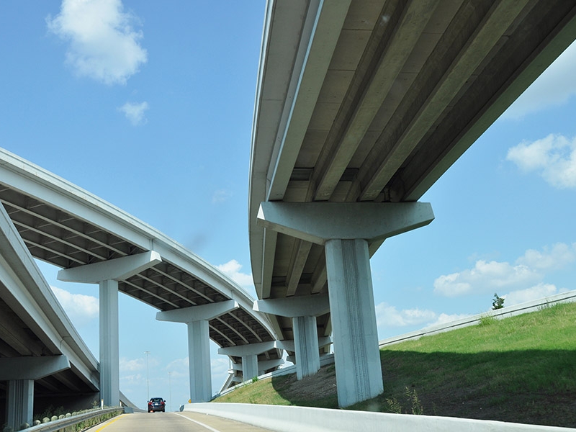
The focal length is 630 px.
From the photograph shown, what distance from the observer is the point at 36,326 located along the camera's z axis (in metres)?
29.1

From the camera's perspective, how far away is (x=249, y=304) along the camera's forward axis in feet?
213

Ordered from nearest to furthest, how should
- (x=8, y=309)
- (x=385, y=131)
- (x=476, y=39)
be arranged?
(x=476, y=39) < (x=385, y=131) < (x=8, y=309)

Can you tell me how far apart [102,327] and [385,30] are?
127ft

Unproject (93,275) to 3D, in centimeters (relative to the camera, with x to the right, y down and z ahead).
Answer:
(-1446, 443, 4674)

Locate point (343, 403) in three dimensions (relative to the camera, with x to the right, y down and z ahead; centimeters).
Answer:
(182, 612, 2043)

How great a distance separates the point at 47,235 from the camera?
41055 mm

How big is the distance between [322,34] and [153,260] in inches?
1415

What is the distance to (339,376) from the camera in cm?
2065

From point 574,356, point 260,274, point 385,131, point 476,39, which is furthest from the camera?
point 260,274

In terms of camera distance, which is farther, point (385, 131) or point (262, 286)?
point (262, 286)

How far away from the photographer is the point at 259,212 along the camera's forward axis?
2196 cm

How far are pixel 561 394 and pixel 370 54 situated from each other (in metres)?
8.47

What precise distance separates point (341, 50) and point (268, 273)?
21.6 metres

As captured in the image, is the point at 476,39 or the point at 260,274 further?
the point at 260,274

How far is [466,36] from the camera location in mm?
13424

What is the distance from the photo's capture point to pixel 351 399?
20.2m

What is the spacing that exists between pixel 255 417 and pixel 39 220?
1010 inches

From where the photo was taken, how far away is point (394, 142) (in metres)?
18.6

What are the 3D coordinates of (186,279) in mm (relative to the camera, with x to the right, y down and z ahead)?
(-8827, 5522, 54312)

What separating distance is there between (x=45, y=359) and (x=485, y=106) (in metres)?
29.9

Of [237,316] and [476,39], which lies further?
[237,316]

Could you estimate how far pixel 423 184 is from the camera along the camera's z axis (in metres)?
21.1
